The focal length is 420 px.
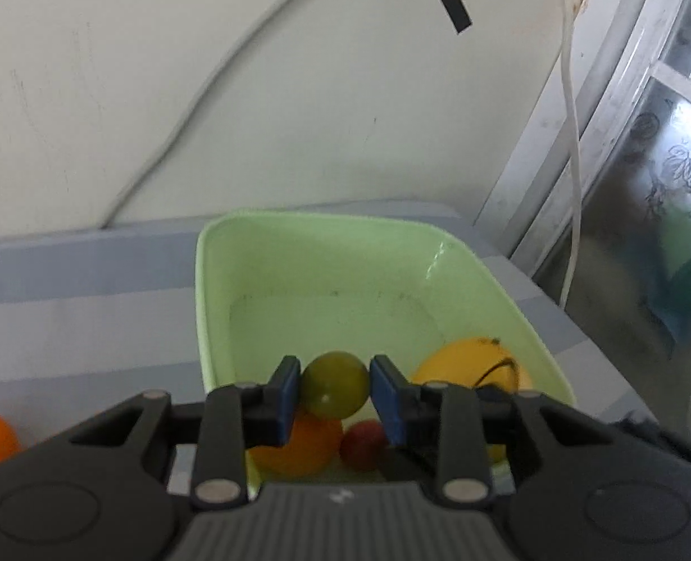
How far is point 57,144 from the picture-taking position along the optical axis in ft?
0.701

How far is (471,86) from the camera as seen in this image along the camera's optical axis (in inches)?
13.64

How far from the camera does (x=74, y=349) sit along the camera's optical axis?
186 millimetres

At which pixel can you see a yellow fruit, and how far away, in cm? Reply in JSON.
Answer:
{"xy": [472, 365], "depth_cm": 17.4}

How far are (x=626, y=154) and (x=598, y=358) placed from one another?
0.769 feet

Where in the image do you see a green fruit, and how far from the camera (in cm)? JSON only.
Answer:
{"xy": [335, 383], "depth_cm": 13.7}

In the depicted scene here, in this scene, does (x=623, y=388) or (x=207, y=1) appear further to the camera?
(x=623, y=388)

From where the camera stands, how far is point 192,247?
280 mm

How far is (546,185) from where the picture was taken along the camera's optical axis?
0.439 meters

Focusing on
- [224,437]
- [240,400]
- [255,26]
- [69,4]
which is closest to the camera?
[224,437]

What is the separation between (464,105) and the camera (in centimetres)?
36.0

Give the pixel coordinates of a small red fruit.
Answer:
[364, 444]

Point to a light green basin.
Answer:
(213, 287)

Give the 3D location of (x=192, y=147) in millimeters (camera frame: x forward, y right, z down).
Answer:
(270, -107, -92)

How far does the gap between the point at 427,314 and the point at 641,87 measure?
1.139 feet

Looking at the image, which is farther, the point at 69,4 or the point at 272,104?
the point at 272,104

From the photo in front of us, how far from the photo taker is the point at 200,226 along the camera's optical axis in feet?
0.990

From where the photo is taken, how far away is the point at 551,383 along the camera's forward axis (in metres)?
0.193

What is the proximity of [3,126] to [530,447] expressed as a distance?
0.991ft

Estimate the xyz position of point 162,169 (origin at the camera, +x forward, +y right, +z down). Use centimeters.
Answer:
(26.9, -13.0, -7.8)

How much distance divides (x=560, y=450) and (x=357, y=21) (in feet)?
0.942
